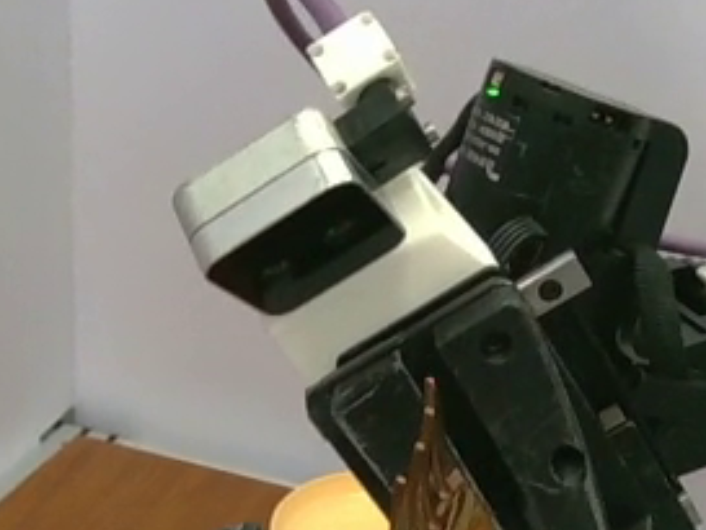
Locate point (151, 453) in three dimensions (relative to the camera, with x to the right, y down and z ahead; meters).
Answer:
(-0.192, 0.182, 0.973)

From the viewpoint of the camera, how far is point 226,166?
9.11 inches

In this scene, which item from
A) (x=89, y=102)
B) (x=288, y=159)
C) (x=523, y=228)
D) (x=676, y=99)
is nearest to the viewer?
(x=288, y=159)

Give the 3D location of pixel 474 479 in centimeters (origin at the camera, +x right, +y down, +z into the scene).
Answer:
(2.9, 5.1, 23.4)

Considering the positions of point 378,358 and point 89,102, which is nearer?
point 378,358

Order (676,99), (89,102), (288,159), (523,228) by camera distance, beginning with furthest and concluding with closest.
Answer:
(89,102) > (676,99) > (523,228) > (288,159)

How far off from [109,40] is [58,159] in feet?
0.381

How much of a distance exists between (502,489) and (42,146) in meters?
0.767

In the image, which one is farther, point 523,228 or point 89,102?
point 89,102

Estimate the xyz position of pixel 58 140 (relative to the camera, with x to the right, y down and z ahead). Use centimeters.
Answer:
(-26.0, -10.7, 94.3)

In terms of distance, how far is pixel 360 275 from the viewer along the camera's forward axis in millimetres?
249

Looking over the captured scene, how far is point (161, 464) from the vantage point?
95.9 cm

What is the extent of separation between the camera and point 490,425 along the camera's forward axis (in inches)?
9.11

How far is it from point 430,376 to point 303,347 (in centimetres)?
3.4

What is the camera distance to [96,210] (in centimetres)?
98.1

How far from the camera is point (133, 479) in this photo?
0.929 m

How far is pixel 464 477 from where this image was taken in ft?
0.761

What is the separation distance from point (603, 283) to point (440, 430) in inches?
4.51

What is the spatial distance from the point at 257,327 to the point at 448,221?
0.731 m

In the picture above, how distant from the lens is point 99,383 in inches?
41.09

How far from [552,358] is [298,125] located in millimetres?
78

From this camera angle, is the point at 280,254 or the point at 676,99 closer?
the point at 280,254

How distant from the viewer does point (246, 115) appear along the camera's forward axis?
35.74 inches
